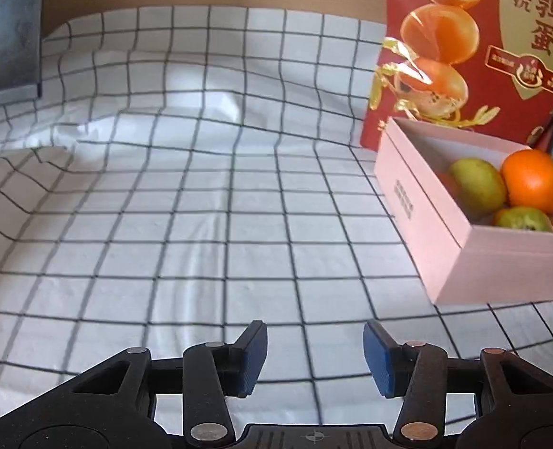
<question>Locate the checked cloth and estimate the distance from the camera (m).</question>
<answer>(170,214), 0.29 m</answer>
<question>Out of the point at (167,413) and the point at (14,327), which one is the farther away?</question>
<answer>Probably the point at (14,327).</answer>
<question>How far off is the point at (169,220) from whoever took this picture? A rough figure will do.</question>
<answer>I'd say 0.28 m.</answer>
